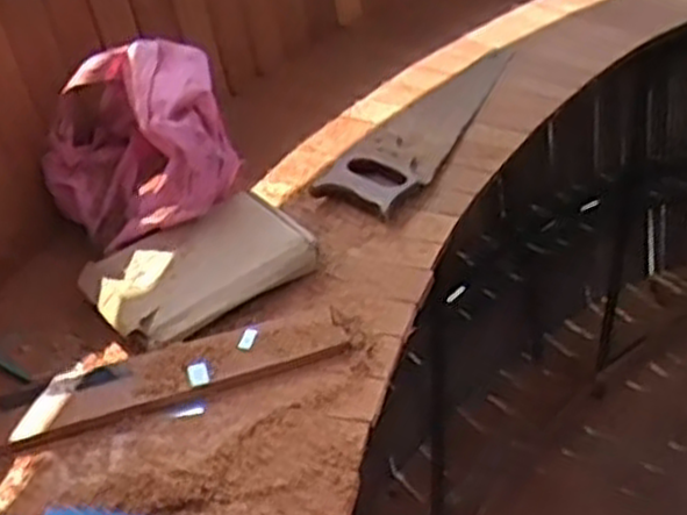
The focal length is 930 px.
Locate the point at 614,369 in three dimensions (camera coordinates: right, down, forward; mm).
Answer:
(588, 242, 2021)

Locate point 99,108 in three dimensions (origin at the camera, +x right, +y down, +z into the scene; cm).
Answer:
(-28.3, -17.2, 107.6)

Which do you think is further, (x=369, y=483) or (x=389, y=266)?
(x=369, y=483)

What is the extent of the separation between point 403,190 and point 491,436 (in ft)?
3.228

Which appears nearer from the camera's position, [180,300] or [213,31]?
[180,300]

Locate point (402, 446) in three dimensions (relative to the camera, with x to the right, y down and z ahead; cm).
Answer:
(11.5, 36.7, 180.5)

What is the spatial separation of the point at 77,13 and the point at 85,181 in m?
0.217

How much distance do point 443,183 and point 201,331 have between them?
0.356 meters

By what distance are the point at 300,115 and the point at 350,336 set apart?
57.3cm

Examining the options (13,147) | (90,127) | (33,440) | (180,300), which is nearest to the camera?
(33,440)

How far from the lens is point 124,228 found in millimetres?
968

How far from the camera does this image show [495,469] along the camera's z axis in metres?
1.806

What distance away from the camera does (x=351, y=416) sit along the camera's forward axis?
79.1cm

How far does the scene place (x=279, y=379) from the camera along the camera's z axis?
827 mm

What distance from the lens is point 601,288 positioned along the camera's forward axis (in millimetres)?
2220

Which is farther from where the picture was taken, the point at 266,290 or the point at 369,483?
the point at 369,483

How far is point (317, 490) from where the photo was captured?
2.387 ft

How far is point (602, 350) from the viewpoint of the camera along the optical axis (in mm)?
2060

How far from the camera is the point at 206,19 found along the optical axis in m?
1.278

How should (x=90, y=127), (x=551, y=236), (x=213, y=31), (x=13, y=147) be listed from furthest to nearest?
(x=551, y=236), (x=213, y=31), (x=90, y=127), (x=13, y=147)

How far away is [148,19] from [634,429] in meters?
1.311

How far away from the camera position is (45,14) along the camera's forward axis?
3.384ft

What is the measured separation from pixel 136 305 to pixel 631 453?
1.315 m
